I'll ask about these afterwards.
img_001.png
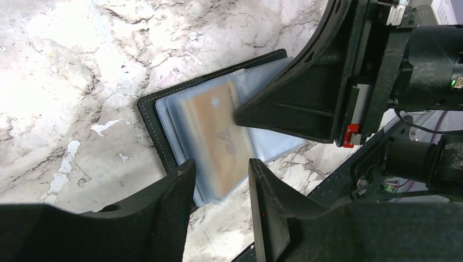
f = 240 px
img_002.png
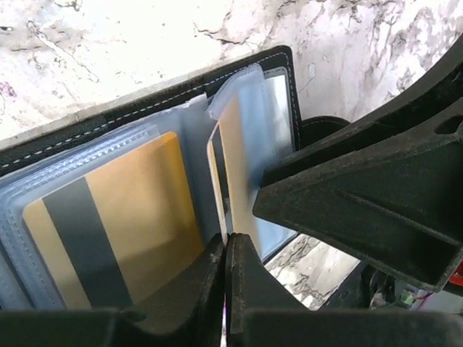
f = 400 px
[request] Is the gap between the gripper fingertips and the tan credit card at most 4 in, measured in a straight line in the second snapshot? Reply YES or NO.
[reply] YES
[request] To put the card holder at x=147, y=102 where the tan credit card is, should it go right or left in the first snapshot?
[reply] Right
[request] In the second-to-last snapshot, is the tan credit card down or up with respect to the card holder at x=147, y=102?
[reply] Down
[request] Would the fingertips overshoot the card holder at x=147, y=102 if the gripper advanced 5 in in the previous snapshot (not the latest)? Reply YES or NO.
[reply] YES
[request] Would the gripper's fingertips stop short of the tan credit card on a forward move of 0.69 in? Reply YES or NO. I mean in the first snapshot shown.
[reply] YES
